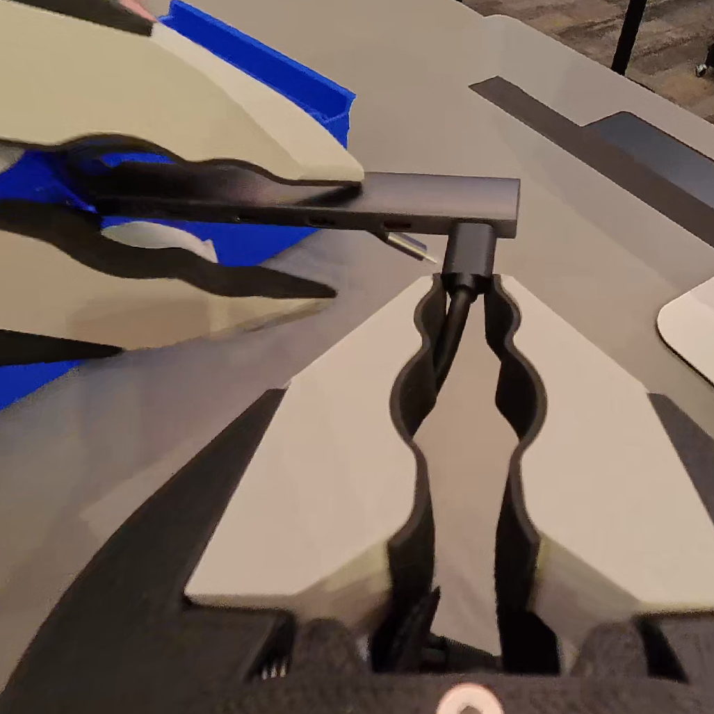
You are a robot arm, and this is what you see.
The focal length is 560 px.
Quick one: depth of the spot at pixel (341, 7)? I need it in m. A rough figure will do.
0.74 meters
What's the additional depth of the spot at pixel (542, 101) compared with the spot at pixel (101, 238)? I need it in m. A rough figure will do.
0.42 meters
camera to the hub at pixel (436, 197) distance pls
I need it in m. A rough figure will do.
0.15 meters
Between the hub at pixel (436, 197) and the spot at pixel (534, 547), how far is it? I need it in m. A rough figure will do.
0.11 meters
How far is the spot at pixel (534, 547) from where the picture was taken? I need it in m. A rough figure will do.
0.07 meters
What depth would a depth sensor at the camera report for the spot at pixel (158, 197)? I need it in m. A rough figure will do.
0.16 meters
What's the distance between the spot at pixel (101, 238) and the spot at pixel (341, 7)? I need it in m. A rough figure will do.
0.72 meters
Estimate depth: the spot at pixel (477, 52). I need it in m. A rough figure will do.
0.65 meters
